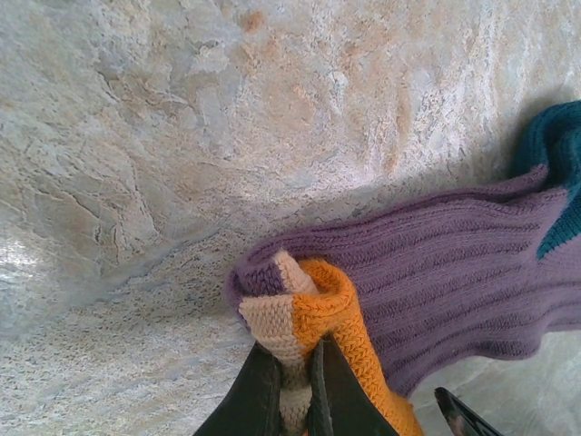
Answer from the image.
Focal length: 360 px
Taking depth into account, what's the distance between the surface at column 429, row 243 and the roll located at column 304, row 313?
5.9 cm
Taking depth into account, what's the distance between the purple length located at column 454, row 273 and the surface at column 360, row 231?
4.2 cm
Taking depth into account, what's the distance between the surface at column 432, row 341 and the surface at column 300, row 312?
8.0 cm
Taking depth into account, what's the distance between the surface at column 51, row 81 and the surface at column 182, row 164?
3.0 cm
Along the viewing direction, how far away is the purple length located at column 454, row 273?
12.2 cm
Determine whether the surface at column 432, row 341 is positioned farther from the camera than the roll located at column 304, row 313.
yes
